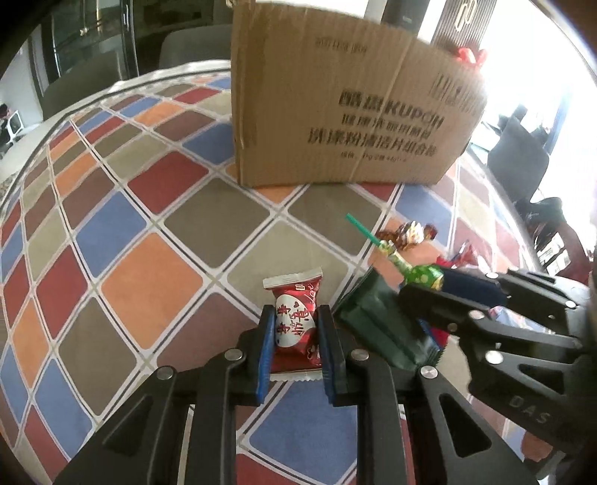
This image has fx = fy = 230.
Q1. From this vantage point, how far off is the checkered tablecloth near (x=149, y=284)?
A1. 0.138 m

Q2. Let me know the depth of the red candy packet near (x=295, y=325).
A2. 0.110 m

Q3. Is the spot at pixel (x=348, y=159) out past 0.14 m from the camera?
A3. Yes

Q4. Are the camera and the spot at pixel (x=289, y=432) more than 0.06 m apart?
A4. Yes

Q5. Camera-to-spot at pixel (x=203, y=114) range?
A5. 0.249 m

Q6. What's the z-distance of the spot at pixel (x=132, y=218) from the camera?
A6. 0.161 m

